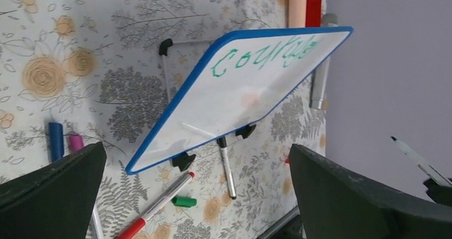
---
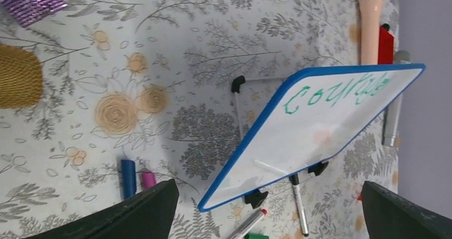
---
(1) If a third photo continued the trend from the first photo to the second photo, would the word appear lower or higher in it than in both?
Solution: Lower
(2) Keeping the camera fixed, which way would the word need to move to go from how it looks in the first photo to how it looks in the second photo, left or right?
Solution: Right
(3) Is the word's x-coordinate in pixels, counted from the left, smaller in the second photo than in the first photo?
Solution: No
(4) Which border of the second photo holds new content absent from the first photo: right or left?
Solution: Left
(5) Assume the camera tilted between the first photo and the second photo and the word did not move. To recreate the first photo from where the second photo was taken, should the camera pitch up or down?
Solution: Down
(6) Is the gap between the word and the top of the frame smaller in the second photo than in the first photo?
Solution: No
